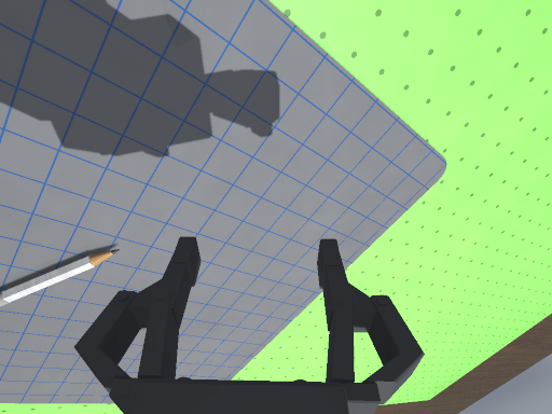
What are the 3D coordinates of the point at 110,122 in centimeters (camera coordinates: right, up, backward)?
(-9.7, 5.0, -18.6)

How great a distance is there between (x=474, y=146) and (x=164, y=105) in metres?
0.260

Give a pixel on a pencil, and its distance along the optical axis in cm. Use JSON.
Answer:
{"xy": [53, 276], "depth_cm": 23.3}

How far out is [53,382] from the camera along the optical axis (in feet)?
1.073

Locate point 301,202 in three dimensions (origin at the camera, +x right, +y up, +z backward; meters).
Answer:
(0.021, 0.004, -0.264)

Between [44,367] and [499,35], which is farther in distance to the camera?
[44,367]

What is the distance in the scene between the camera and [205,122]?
20.1 cm

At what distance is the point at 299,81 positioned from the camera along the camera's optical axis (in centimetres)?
20.1

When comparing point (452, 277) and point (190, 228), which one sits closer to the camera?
point (190, 228)

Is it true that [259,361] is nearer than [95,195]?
No

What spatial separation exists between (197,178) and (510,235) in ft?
1.282

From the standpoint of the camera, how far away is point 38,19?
5.88 inches

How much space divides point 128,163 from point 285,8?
0.436ft

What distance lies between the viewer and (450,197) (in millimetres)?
316

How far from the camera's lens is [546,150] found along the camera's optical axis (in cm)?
31.0

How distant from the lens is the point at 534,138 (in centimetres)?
29.5

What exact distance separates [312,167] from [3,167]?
0.198 m

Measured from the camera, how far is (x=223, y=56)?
18.0cm
